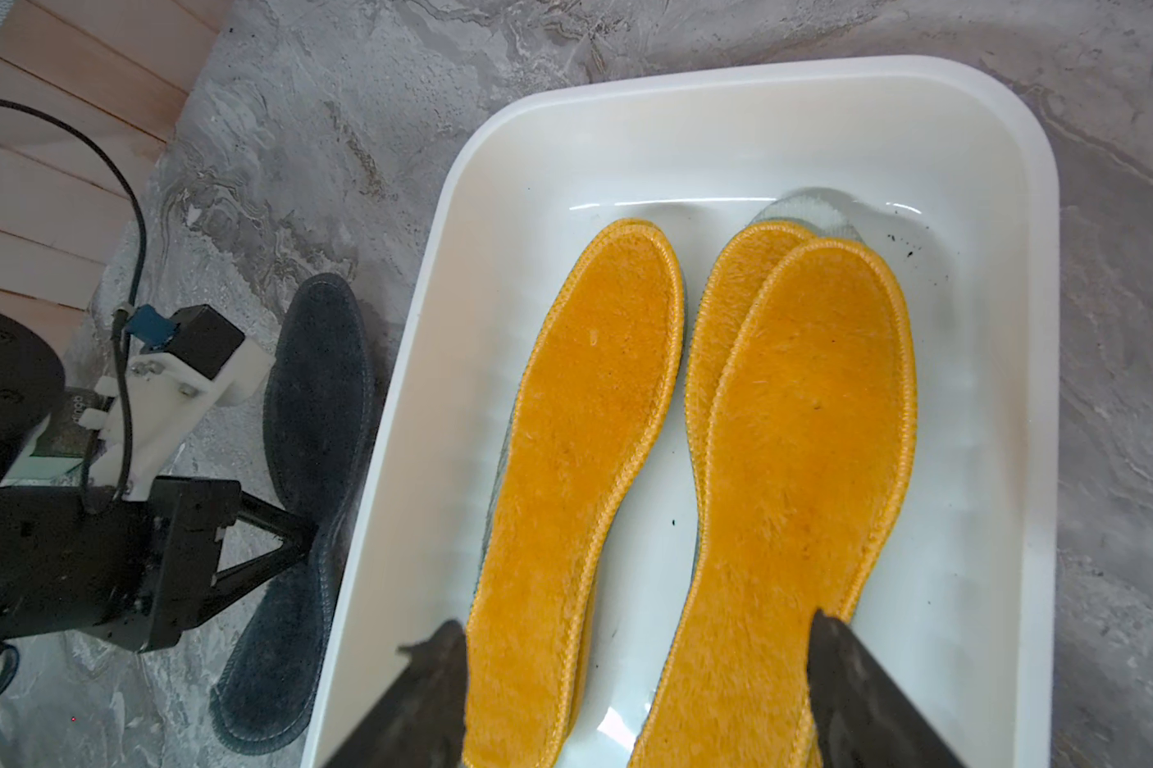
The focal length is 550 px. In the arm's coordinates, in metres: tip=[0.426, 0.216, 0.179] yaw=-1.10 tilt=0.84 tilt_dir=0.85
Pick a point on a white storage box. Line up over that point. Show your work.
White storage box: pixel (739, 80)
Spot straight below the gripper: (777, 580)
Gap right in the image: about 0.002 m
Gap up in the image: about 0.183 m
Image right, in the arm's axes = (cos(yaw), sin(yaw)) = (cos(-1.10), sin(-1.10)) = (0.454, -0.891)
Image up, in the arm's axes = (-sin(yaw), cos(yaw)) = (0.891, 0.454)
Move = gap right * image right + gap up * image up = 0.002 * (0.454, -0.891) + 0.183 * (0.891, 0.454) = (0.164, 0.081) m
New position = tip + move = (0.426, 0.216) + (0.164, 0.081) = (0.590, 0.297) m
Distance to move = sqrt(0.164^2 + 0.081^2) = 0.183 m
Lined up already (within 0.02 m)? 0.183 >= 0.02, so no
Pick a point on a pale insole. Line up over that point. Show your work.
Pale insole: pixel (814, 207)
Spot straight below the gripper: (777, 580)
Gap right in the image: about 0.024 m
Gap up in the image: about 0.149 m
Image right, in the arm's axes = (cos(yaw), sin(yaw)) = (cos(-1.10), sin(-1.10)) = (0.454, -0.891)
Image up, in the arm's axes = (-sin(yaw), cos(yaw)) = (0.891, 0.454)
Move = gap right * image right + gap up * image up = 0.024 * (0.454, -0.891) + 0.149 * (0.891, 0.454) = (0.144, 0.046) m
New position = tip + move = (0.426, 0.216) + (0.144, 0.046) = (0.570, 0.262) m
Distance to move = sqrt(0.144^2 + 0.046^2) = 0.151 m
Lined up already (within 0.02 m)? 0.151 >= 0.02, so no
